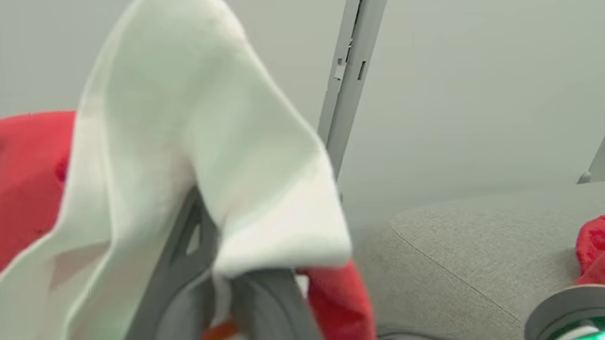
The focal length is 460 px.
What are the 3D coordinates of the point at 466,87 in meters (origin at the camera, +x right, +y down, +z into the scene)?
(0.334, -0.172, 1.019)

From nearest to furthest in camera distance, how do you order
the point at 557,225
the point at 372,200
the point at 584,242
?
the point at 584,242 → the point at 557,225 → the point at 372,200

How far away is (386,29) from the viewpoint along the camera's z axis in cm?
83.6

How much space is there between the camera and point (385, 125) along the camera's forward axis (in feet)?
3.08

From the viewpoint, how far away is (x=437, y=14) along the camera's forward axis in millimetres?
886

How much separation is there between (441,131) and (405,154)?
95mm

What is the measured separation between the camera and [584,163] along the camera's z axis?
144.5cm

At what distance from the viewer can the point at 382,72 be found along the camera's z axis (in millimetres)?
876

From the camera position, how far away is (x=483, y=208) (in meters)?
0.69

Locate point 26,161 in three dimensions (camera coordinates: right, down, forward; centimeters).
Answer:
(-7.1, -0.2, 10.6)

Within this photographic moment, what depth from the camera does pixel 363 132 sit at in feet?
3.01

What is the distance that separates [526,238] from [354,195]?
1.311ft

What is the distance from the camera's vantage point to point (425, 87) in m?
0.95

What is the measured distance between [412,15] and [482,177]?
515 mm

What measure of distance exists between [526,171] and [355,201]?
557 millimetres

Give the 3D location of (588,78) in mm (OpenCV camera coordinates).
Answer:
(699, -228, 1260)

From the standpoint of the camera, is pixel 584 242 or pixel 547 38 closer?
pixel 584 242

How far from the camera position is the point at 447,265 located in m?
0.57

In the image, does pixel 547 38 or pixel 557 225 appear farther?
pixel 547 38

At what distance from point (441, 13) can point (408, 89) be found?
0.14 meters

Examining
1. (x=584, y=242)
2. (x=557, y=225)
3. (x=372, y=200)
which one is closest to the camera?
(x=584, y=242)

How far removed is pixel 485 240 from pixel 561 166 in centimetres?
92.0

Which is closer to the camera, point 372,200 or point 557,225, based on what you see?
point 557,225
